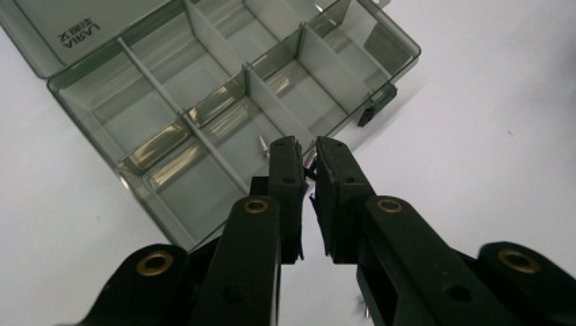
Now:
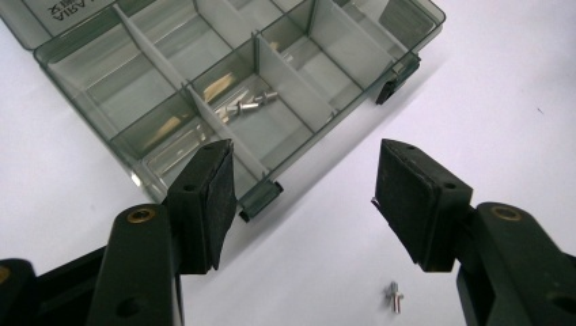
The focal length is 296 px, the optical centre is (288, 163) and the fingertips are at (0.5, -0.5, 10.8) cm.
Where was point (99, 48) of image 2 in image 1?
[104, 72]
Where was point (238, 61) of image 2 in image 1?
[230, 88]
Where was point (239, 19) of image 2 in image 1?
[230, 49]
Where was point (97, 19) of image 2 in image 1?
[103, 52]
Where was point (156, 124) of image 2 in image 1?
[157, 144]
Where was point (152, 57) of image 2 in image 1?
[153, 82]
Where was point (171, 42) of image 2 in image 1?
[171, 64]
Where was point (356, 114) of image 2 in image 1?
[340, 136]
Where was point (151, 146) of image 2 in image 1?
[151, 163]
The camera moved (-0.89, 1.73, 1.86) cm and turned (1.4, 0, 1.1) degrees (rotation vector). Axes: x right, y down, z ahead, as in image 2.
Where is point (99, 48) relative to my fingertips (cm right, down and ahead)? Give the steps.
In image 1: (104, 72)
Lens distortion: small
Without the rotation = (104, 72) rotated by (-1.4, 0, -1.1) degrees = (104, 83)
Disparity in y = 83 - 48 = 35 px
Pixels from centre = 83 - 163 = -80 px
Depth = (focal length * move down - pixels from centre * move ahead) / disparity = (296 * 1.73 - (-80) * 1.86) / 35 = (512.08 - (-148.8)) / 35 = 660.88 / 35 = 18.9 cm
Right of the camera = (x - centre x) * depth / focal length = (99 - 288) * 18.9 / 296 = -12.1 cm
Down from the camera = (y - centre y) * depth / focal length = (48 - 163) * 18.9 / 296 = -7.3 cm
From the fingertips = (right, down, depth) - fingertips = (-12.1, -7.3, 18.9) - (0.5, -0.5, 10.8) = (-12.6, -6.8, 8.1) cm
Is that point where the fingertips would close? no
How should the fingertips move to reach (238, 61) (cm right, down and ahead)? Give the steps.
In image 1: (230, 88)
Lens distortion: small
Without the rotation = (230, 88) rotated by (-1.4, 0, -1.1) degrees = (229, 97)
Disparity in y = 97 - 61 = 36 px
Pixels from centre = 97 - 163 = -66 px
Depth = (focal length * move down - pixels from centre * move ahead) / disparity = (296 * 1.73 - (-66) * 1.86) / 36 = (512.08 - (-122.76)) / 36 = 634.84 / 36 = 17.6 cm
Right of the camera = (x - centre x) * depth / focal length = (238 - 288) * 17.6 / 296 = -3.0 cm
Down from the camera = (y - centre y) * depth / focal length = (61 - 163) * 17.6 / 296 = -6.1 cm
From the fingertips = (right, down, depth) - fingertips = (-3.0, -6.1, 17.6) - (0.5, -0.5, 10.8) = (-3.5, -5.6, 6.8) cm
Is that point where the fingertips would close? no
